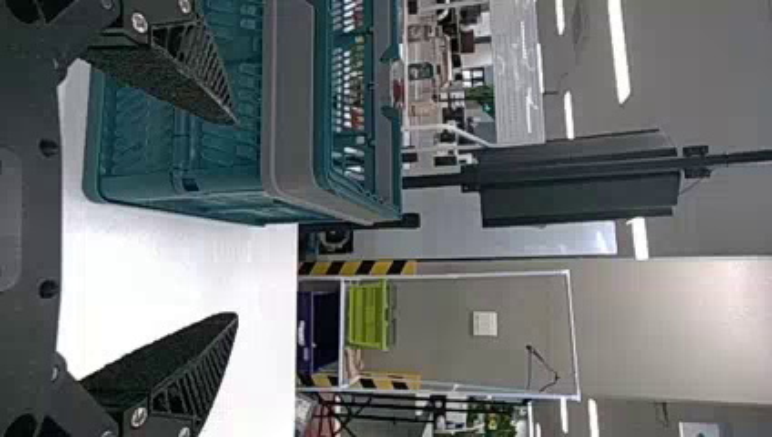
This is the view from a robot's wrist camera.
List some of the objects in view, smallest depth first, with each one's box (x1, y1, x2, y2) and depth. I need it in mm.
1. teal plastic crate: [84, 0, 401, 226]; 369 mm
2. green plastic crate: [348, 280, 395, 351]; 1980 mm
3. dark blue plastic crate: [297, 291, 340, 375]; 2052 mm

